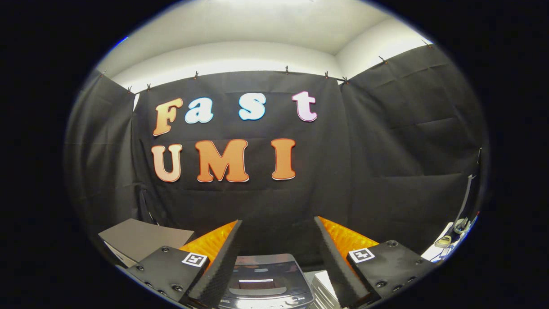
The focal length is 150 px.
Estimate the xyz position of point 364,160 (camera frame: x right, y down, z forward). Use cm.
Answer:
(67.3, 3.9, 96.4)

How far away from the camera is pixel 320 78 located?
1.134 meters

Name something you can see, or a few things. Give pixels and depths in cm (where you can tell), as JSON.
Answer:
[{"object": "grey board", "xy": [142, 238]}, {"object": "washer", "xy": [266, 283]}, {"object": "black cloth wall", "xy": [390, 152], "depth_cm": 77.7}]

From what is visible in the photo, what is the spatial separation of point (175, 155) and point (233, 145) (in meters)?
0.482

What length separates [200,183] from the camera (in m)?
0.938

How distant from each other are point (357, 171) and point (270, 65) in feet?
4.517

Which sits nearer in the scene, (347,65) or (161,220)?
(161,220)

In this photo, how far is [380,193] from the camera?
2.634ft

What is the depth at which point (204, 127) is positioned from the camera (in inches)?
38.98

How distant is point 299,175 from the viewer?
987 mm

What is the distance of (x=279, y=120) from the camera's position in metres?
1.029

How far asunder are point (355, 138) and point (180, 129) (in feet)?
4.526

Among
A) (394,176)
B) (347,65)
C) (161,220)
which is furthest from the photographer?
(347,65)

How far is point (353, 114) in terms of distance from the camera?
1071mm

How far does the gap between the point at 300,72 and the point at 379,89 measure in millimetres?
713

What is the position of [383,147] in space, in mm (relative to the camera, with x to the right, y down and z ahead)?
(759, -73, 832)

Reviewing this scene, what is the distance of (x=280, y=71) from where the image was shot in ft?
3.638

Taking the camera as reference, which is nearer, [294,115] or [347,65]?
[294,115]
